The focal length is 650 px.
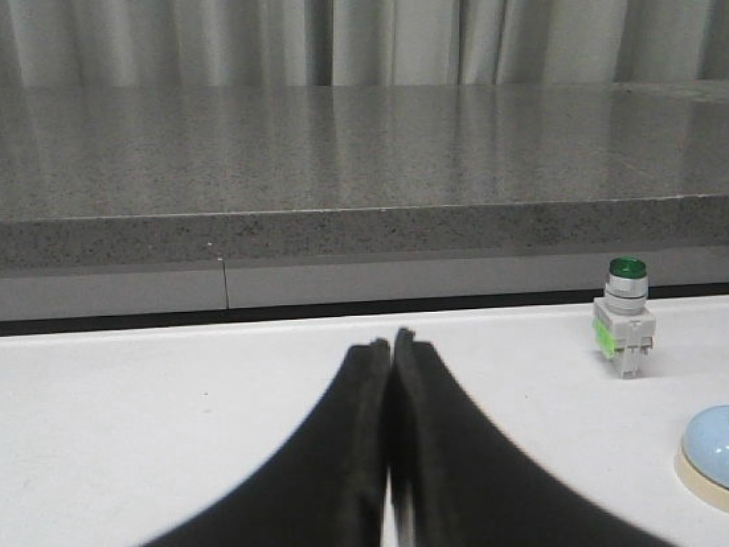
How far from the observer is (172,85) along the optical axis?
108.1cm

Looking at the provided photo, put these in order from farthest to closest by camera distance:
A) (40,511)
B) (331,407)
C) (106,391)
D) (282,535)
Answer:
(106,391), (40,511), (331,407), (282,535)

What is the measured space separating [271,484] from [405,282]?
18.70 inches

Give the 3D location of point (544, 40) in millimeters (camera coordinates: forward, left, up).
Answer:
(1113, -316, 410)

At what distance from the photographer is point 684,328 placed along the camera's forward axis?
1.698ft

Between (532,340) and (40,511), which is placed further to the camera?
(532,340)

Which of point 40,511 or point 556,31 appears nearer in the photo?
point 40,511

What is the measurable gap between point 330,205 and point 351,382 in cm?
40.9

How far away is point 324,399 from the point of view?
9.9 centimetres

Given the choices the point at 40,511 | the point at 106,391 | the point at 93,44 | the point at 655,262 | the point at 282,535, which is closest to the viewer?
the point at 282,535

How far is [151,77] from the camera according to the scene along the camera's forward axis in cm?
105.9

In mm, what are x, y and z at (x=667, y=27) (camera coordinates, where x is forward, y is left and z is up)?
(1117, -537, 437)

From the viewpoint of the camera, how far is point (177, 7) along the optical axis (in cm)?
102.1

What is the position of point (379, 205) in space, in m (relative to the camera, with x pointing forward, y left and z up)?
(0.507, -0.011, 0.054)

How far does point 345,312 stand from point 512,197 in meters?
0.171

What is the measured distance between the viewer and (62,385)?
18.17 inches

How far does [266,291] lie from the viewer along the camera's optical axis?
54.0 cm

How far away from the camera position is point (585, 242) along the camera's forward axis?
1.733 feet

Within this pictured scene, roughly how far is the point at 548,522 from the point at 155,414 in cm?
40.3

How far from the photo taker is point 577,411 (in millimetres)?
424

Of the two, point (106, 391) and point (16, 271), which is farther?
point (16, 271)

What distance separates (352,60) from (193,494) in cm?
85.0

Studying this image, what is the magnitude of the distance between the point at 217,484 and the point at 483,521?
1.099ft
